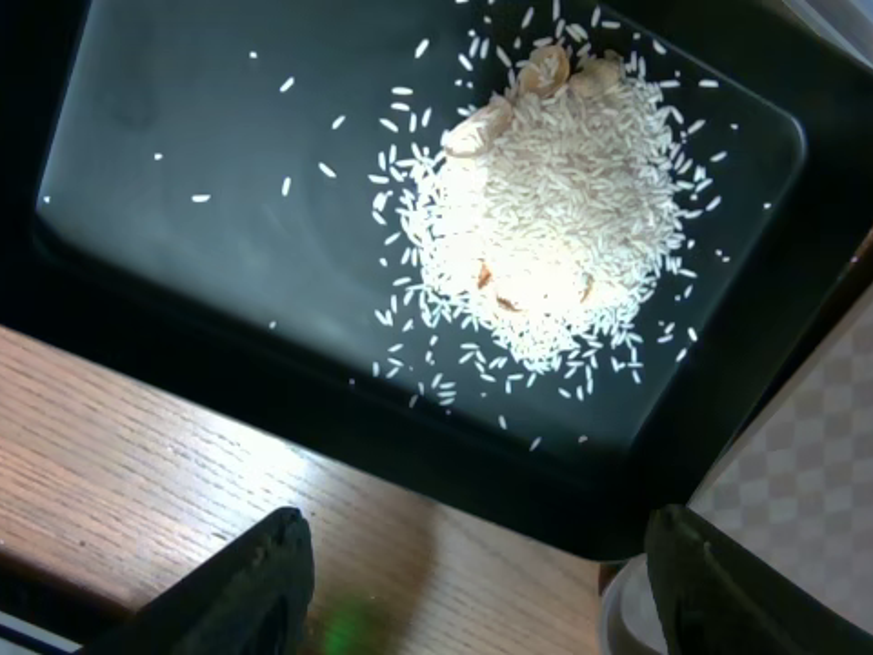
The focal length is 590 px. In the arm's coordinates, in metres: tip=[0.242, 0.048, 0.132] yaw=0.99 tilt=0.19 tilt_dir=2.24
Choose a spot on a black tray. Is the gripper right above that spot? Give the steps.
Black tray: pixel (153, 293)
Going straight down, the gripper lands at: (452, 317)
Gap right in the picture ≈ -0.114 m
Gap up in the picture ≈ 0.009 m
Picture right, in the arm's axes = (cos(yaw), sin(yaw)) = (cos(0.99), sin(0.99)) = (0.549, 0.836)
Picture up, in the arm's axes = (-sin(yaw), cos(yaw)) = (-0.836, 0.549)
Move = gap right · picture right + gap up · picture up = -0.114 · (0.549, 0.836) + 0.009 · (-0.836, 0.549) = (-0.070, -0.090) m
Goal = tip + move = (0.242, 0.048) + (-0.070, -0.090) = (0.172, -0.042) m
Length of the move = √((-0.070)² + (-0.090)²) = 0.114 m
Lined up (within 0.02 m)? 0.114 ≥ 0.02, so no
